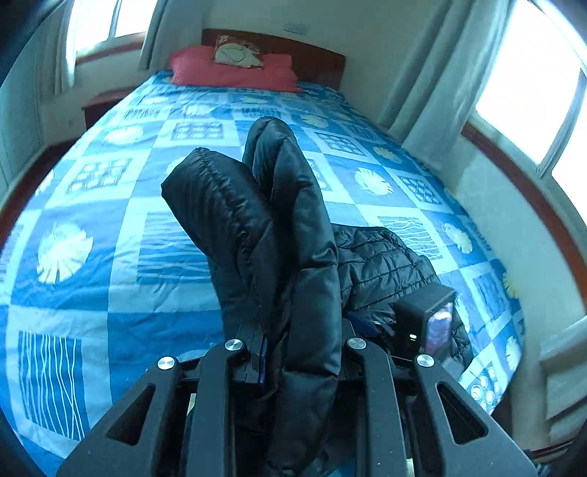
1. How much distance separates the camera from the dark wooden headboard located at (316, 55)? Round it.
124 cm
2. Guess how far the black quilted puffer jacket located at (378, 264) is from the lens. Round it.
35 cm
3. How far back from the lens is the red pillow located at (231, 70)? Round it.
94 cm
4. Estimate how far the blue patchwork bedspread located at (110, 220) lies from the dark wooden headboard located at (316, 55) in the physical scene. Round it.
175 cm
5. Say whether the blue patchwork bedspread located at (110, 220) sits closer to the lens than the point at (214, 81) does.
yes
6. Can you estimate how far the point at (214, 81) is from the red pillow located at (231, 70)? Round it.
13 cm
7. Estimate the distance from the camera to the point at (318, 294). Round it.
8 cm
